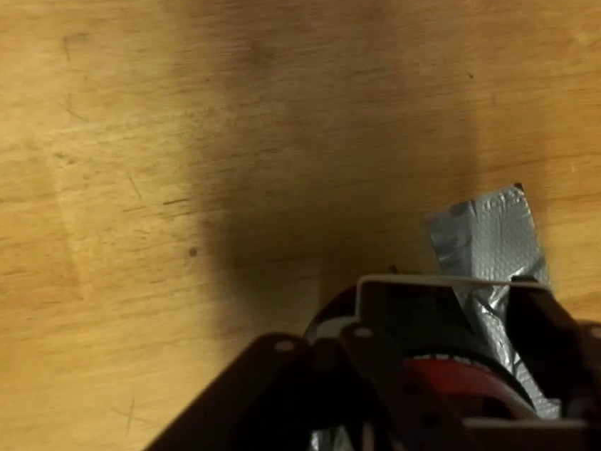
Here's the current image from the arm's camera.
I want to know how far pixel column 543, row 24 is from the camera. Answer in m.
Estimated at 0.230m.

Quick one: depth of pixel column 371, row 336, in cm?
Depth: 12.2cm.

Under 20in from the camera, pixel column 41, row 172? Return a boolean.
true

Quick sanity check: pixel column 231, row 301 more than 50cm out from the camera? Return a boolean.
false

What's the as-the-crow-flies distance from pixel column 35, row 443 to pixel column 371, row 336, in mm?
Estimated: 214mm.

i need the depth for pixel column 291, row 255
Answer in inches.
I'd estimate 9.8in.

